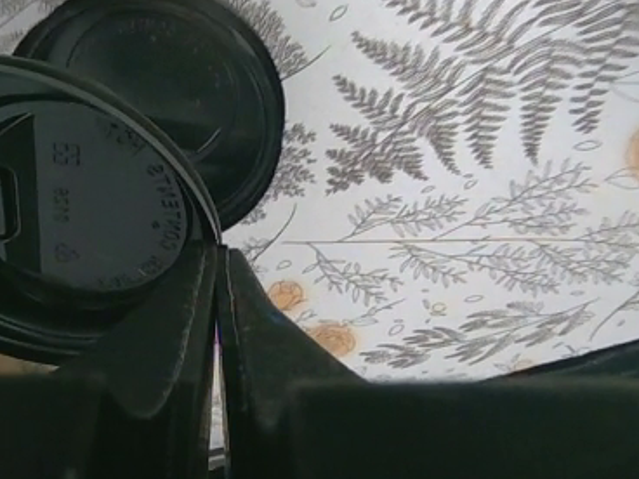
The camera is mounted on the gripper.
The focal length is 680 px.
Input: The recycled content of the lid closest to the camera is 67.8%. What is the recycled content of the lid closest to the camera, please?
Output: 67.8%
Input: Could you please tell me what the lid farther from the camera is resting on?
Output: The white leaf-patterned surface
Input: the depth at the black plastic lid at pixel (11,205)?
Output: Looks like 0.154m.
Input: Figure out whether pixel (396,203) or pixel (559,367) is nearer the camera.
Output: Pixel (396,203) is the nearer one.
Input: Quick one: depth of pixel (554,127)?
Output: Depth: 0.273m.
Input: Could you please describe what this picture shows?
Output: Two round black plastic lids, one of them by the dark gripper fingers and closer to the camera, are seen over a white surface printed with ferns, leafy sprigs and orange shapes.
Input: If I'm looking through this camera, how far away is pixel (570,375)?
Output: 0.381m or so.
